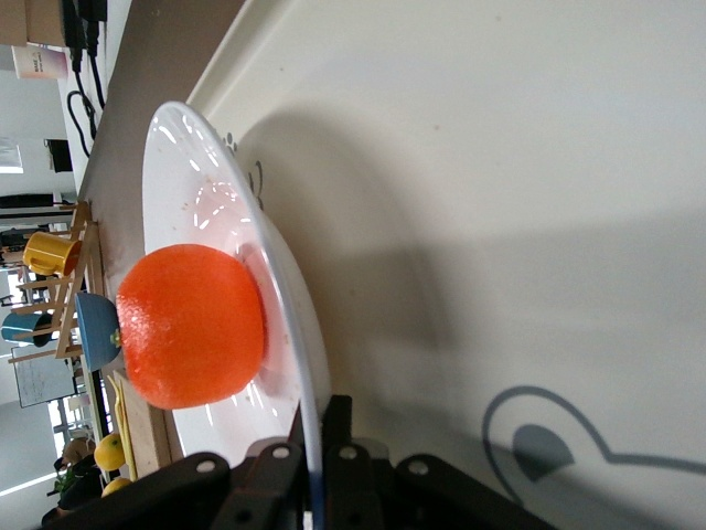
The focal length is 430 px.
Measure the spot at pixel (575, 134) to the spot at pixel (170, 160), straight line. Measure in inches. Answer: 7.6
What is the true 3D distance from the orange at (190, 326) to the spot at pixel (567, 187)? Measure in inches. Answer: 5.8
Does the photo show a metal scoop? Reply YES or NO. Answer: NO
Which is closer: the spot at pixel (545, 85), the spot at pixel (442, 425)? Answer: spot at pixel (545, 85)
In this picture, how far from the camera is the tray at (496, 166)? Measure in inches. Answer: 4.1
